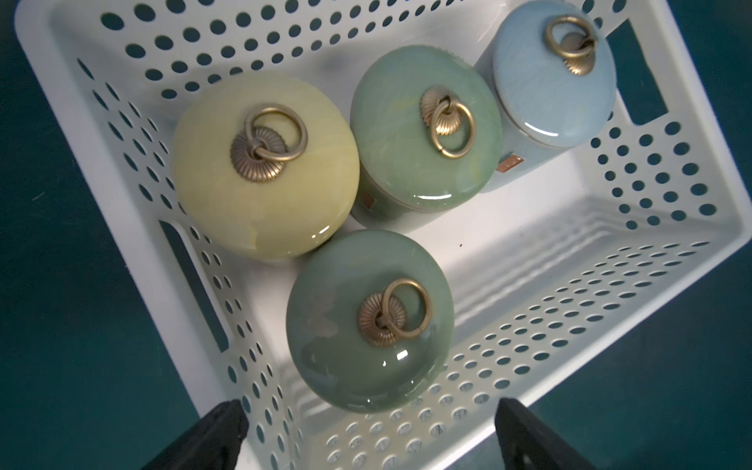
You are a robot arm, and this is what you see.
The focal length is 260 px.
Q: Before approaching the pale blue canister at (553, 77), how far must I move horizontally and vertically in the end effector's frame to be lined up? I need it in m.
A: right 0.092 meters and up 0.102 meters
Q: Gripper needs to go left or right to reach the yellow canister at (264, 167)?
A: left
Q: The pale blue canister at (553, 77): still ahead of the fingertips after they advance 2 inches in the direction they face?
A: yep
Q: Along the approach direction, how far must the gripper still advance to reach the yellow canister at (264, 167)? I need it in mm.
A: 44 millimeters
